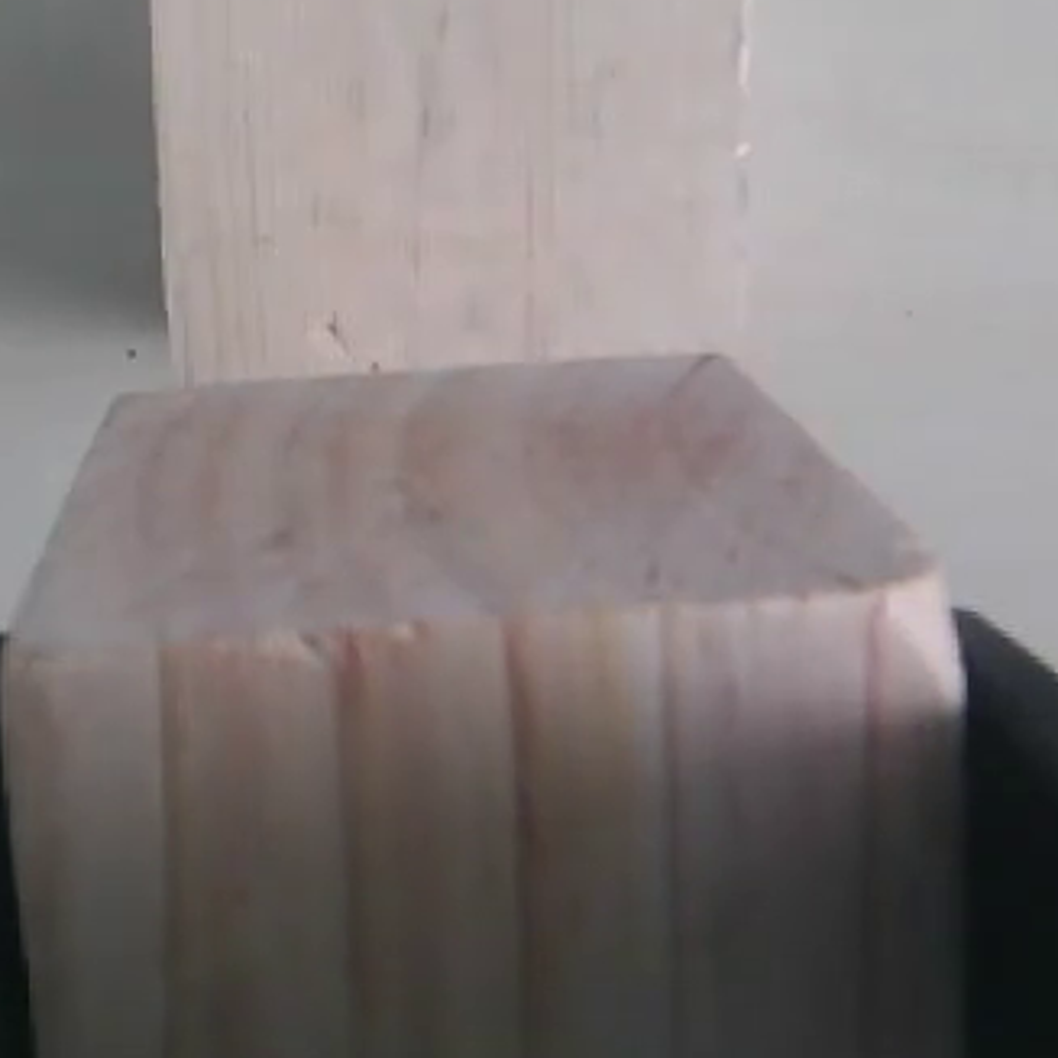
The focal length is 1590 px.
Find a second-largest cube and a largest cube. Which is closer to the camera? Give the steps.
Second-largest cube: pixel (486, 784), depth ≈ 9.5 cm
Largest cube: pixel (454, 131), depth ≈ 21.1 cm
Compare the depths: 9.5 < 21.1
Answer: second-largest cube
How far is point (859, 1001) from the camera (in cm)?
9.9
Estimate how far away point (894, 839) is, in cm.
9.8
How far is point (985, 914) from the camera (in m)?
0.097
